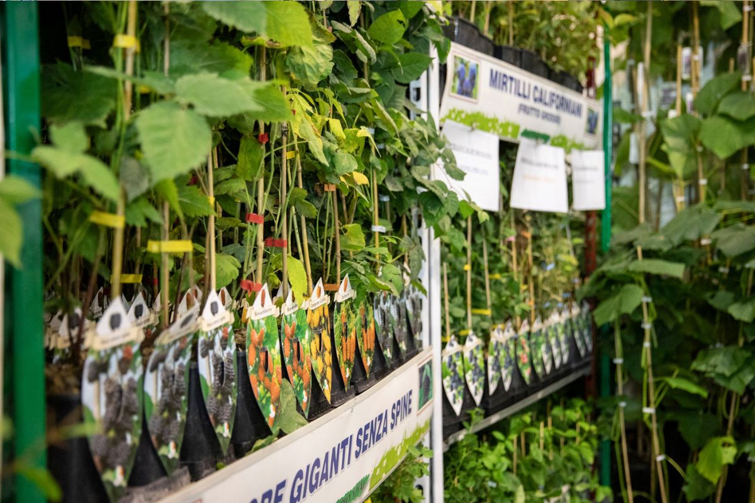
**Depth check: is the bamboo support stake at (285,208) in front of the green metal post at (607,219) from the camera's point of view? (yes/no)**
yes

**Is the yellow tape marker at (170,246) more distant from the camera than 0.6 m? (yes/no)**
yes

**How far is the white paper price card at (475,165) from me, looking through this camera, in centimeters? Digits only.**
224.0

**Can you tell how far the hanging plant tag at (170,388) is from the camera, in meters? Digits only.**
1.170

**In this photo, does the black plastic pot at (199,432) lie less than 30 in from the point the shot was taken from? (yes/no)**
no

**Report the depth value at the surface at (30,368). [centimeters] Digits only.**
102.7

